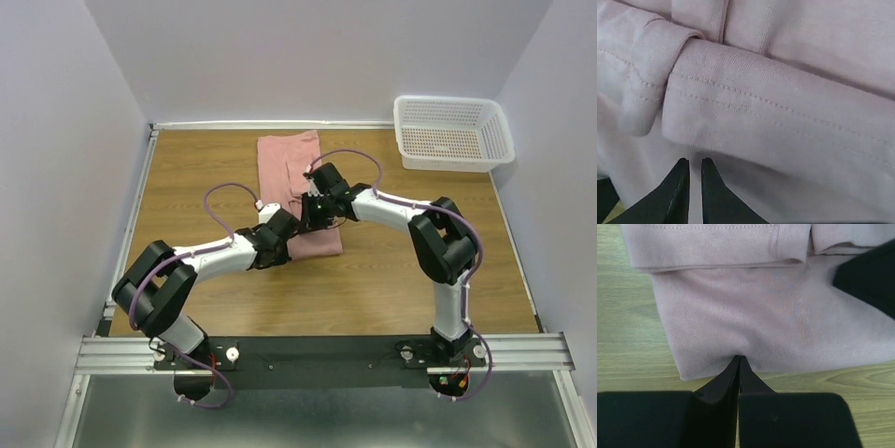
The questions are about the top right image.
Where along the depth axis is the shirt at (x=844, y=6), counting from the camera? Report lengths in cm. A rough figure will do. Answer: 12 cm
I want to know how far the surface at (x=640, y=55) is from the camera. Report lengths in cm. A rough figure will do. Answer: 13 cm
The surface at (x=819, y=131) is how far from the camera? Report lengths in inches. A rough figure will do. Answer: 5 in
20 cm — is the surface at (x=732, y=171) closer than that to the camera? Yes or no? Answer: Yes
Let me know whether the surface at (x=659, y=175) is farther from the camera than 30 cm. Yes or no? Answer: No
